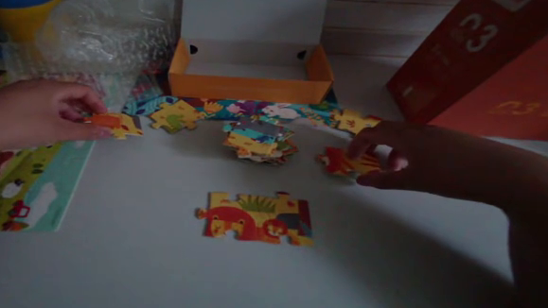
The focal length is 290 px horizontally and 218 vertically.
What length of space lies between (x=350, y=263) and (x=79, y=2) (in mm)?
459

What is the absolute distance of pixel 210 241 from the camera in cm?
30.0

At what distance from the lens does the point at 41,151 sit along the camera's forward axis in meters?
0.312

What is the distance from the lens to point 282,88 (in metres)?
0.398

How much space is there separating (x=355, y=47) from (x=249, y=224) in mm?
444

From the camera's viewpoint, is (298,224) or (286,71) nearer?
(298,224)

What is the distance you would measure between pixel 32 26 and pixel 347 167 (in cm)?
49.9

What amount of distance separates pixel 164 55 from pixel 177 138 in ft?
0.592

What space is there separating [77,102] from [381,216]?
370 mm

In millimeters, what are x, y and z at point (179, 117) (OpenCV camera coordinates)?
(-126, -63, 377)

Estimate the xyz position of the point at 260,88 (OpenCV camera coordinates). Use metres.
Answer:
(-0.017, -0.117, 0.394)

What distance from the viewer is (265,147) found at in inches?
12.85

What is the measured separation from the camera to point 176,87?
37.2cm

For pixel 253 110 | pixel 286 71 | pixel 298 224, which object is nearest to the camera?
pixel 298 224

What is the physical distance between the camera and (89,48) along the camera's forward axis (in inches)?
11.45

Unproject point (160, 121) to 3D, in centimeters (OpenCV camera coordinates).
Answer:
(-15.0, -5.5, 36.9)

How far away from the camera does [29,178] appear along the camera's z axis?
291mm

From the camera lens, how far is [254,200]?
0.333 metres

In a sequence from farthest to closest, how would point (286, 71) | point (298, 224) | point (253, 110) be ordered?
point (286, 71) > point (253, 110) > point (298, 224)

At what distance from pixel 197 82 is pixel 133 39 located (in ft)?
0.380

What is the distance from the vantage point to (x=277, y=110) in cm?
42.1
